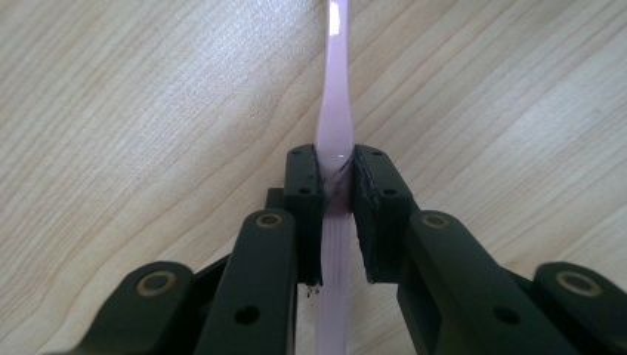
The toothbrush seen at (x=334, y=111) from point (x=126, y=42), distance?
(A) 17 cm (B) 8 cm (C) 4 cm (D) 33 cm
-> B
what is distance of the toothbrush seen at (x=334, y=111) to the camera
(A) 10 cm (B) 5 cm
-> A
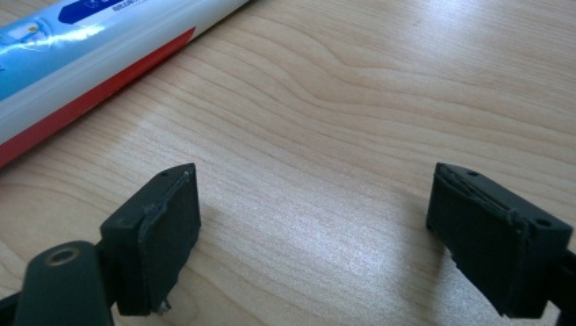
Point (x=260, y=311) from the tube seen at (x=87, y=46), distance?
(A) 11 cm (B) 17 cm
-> A
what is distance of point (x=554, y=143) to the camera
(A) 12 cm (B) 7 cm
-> A
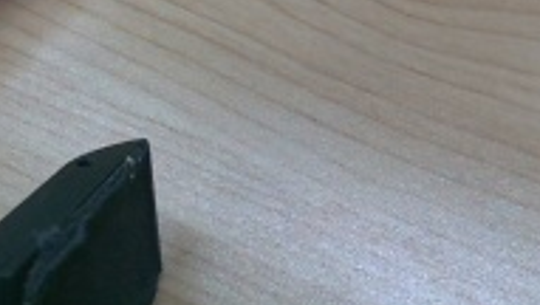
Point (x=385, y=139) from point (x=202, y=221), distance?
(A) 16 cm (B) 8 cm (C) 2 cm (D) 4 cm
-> D
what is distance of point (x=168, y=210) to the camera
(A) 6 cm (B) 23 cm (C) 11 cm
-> C
